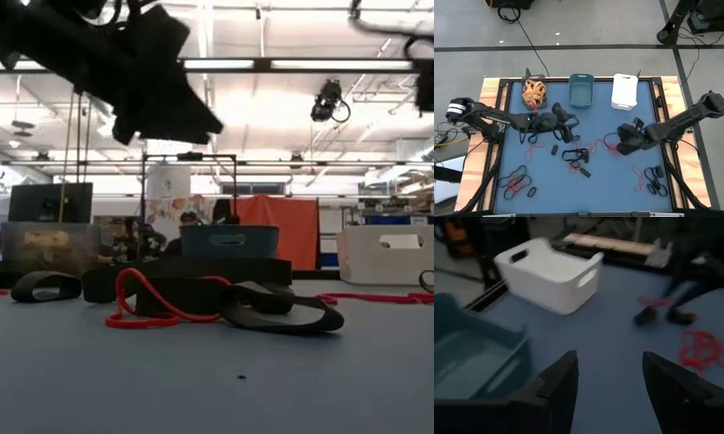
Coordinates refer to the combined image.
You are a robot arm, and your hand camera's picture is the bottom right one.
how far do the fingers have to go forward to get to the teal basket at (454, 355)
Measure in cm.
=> 18.0 cm
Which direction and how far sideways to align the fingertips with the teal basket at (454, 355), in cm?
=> 23.7 cm left
